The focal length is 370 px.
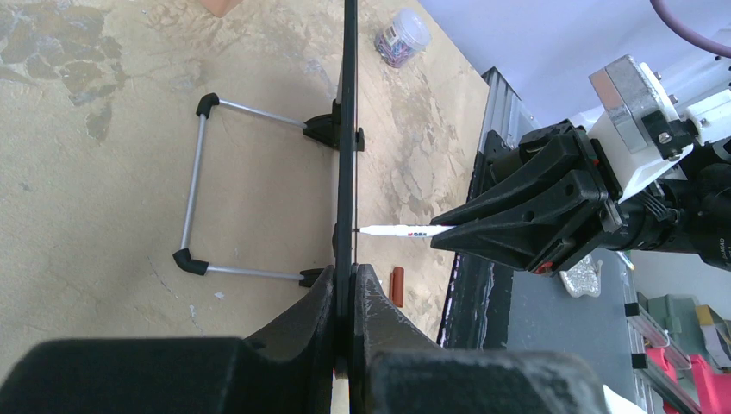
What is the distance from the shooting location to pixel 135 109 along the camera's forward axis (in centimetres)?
28.7

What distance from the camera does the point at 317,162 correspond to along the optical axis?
38.9 cm

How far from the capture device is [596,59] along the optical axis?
69.8cm

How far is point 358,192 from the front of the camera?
410 mm

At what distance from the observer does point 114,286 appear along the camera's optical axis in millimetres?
241

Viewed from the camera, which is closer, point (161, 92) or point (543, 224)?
point (543, 224)

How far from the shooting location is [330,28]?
475 millimetres

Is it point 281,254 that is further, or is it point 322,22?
point 322,22

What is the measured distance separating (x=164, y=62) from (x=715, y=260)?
429 mm

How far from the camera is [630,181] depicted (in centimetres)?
20.9

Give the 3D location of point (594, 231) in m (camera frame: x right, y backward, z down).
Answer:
(0.147, -0.242, 0.014)

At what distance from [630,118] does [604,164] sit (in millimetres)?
43

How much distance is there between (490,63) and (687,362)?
30.89 inches

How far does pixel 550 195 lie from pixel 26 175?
1.100 feet

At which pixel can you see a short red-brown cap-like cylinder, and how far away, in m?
(397, 286), 0.395 m

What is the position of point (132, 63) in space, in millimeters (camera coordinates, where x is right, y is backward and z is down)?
(-194, -297, -119)

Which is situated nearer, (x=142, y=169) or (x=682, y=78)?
(x=142, y=169)

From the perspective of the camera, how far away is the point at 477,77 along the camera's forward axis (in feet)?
2.351
